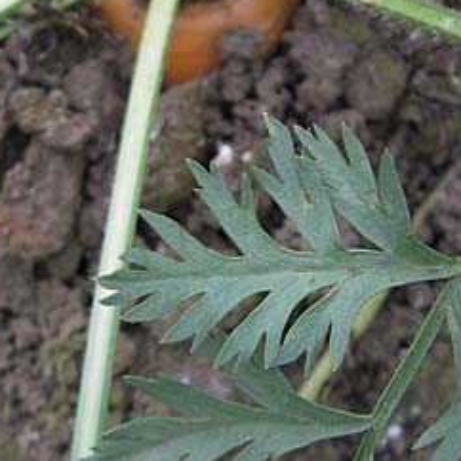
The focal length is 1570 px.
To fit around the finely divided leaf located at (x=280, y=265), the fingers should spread 3.5 cm.
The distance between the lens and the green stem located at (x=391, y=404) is 21.9 cm.
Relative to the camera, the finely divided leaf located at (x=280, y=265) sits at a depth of 21.6 cm.
